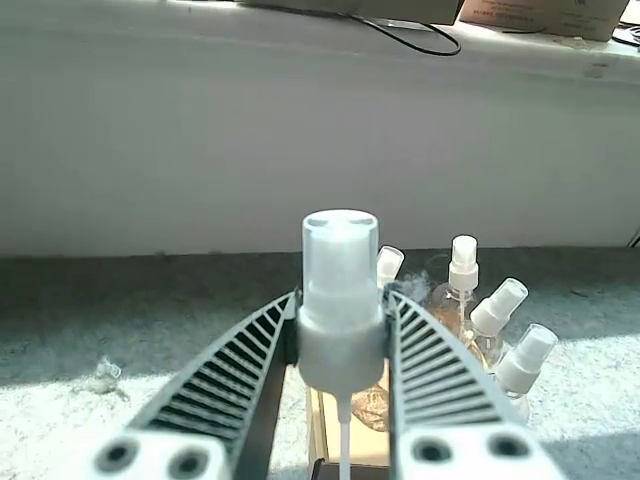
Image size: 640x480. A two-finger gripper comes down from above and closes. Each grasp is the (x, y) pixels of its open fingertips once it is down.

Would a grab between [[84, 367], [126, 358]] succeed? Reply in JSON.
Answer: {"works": false, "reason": "slips"}

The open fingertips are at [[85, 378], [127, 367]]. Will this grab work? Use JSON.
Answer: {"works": true}

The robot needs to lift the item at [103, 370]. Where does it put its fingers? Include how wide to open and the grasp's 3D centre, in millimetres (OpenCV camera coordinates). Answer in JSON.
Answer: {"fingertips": [[103, 360], [111, 387]], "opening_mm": 30, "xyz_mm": [-177, 111, 376]}

